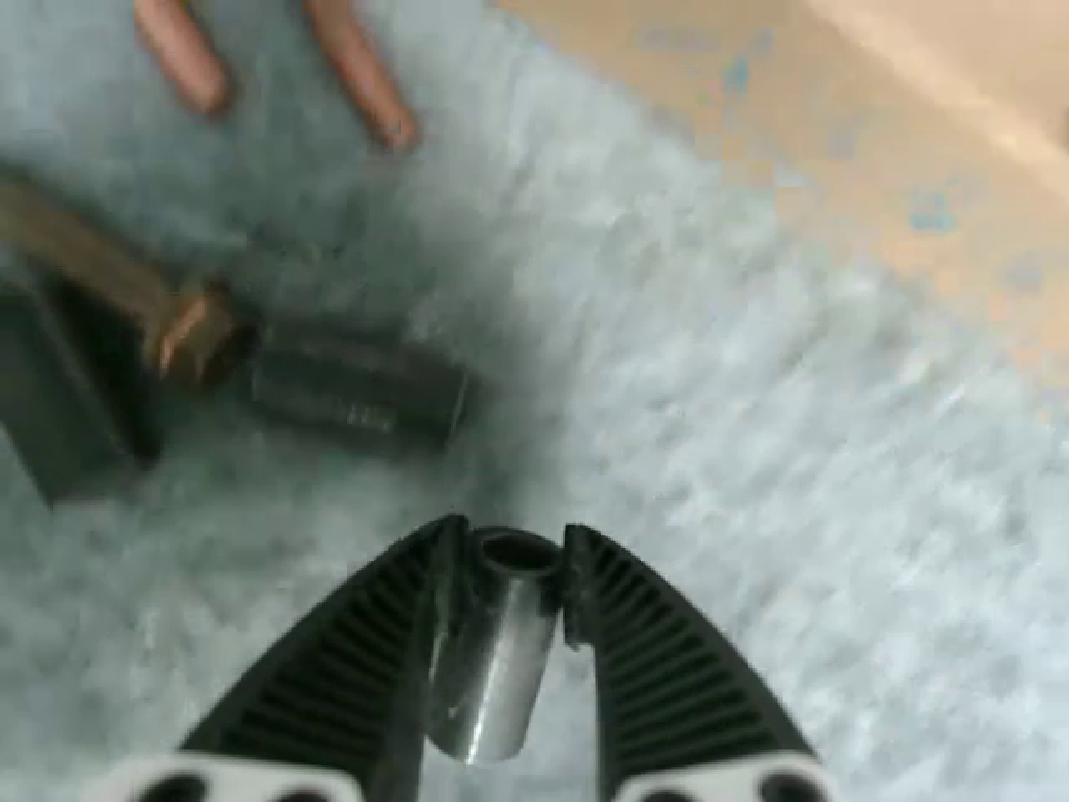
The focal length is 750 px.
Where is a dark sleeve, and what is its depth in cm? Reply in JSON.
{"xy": [496, 642], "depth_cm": 11.8}
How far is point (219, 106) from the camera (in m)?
0.135
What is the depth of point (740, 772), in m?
0.073
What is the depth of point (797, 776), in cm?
7.4
